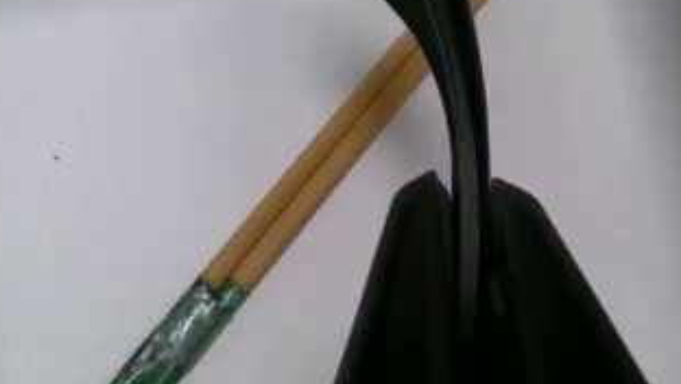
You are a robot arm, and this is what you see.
At what distance from the camera does point (542, 297) appear? Reply in plain English. Answer: Looking through the camera, point (542, 297) is about 9.3 centimetres away.
Please report the distance between the lens and point (601, 182). Reply in plain English. Answer: In this image, the depth of point (601, 182) is roughly 23.1 centimetres.
Calculate the distance from point (173, 326) to point (376, 116). Reply in plain English. Answer: As the crow flies, point (173, 326) to point (376, 116) is 8.9 centimetres.
Estimate the camera's range to point (101, 180). Reply in plain English. Answer: The range from the camera to point (101, 180) is 22.7 centimetres.
Tell me the distance from the viewpoint to point (258, 293). Reply in plain English. Answer: The distance from the camera to point (258, 293) comes out to 22.1 centimetres.
Report the depth value at point (173, 326). Reply in plain English. Answer: Point (173, 326) has a depth from the camera of 21.6 centimetres.
If I'm looking through this camera, how far away is point (662, 328)? Reply in plain English. Answer: The distance from the camera to point (662, 328) comes out to 22.1 centimetres.
